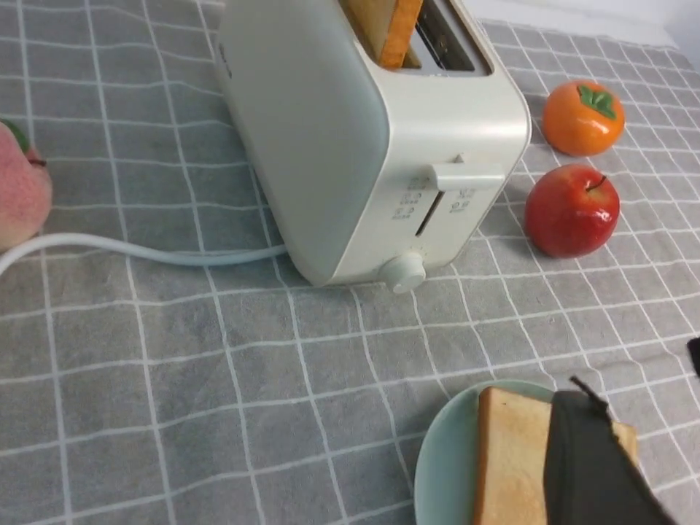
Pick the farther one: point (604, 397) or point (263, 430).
point (604, 397)

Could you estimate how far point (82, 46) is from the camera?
~53.2cm

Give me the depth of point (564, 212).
~54.3cm

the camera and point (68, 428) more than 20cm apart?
yes

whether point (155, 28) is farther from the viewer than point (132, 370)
yes

